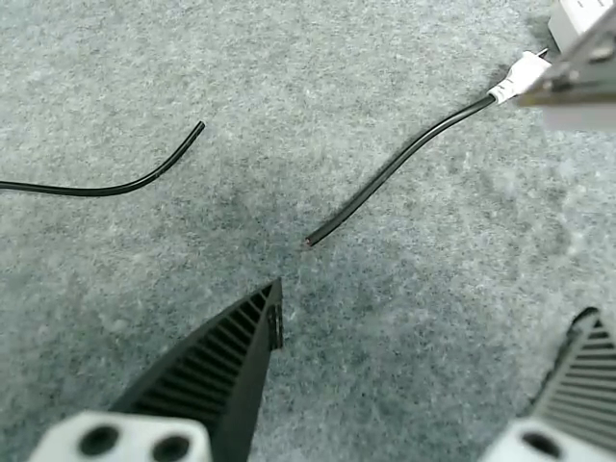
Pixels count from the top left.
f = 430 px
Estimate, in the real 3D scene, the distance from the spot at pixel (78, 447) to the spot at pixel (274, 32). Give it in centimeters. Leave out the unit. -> 27.4
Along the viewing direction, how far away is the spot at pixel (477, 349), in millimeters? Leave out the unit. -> 182
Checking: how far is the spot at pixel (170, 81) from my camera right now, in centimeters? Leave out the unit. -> 27.0
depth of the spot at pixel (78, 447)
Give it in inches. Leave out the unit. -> 2.6
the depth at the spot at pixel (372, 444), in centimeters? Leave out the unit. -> 16.9
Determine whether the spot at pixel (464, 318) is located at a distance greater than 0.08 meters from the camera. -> Yes
